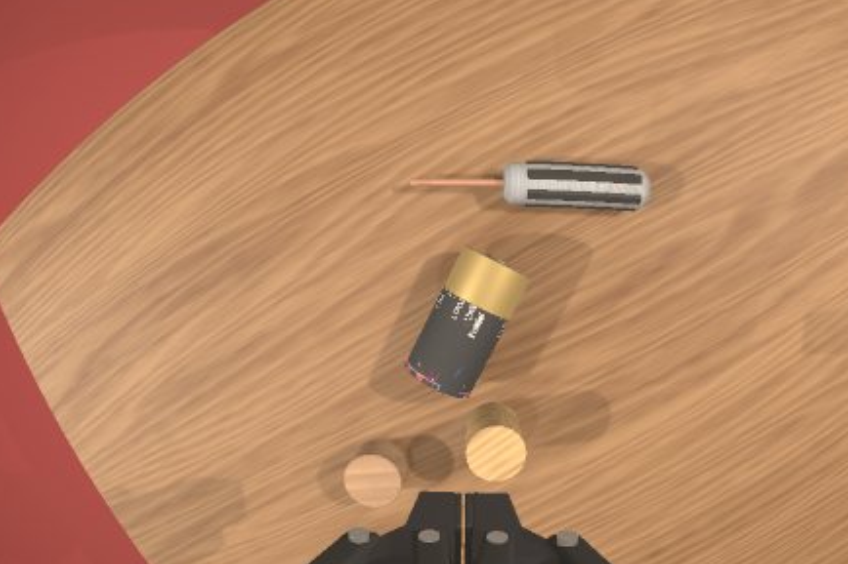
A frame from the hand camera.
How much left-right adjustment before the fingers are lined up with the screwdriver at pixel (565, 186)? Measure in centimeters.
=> Approximately 4.4 centimeters to the right.
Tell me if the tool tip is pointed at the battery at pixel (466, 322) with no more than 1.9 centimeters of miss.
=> Nope
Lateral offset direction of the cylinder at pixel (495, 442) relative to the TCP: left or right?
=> Right, no doubt.
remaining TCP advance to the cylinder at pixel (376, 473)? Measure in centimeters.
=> That'd be 11.1 centimeters.
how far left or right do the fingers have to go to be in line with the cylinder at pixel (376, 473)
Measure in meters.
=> Estimate: 0.043 meters to the left.
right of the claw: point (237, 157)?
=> Nope
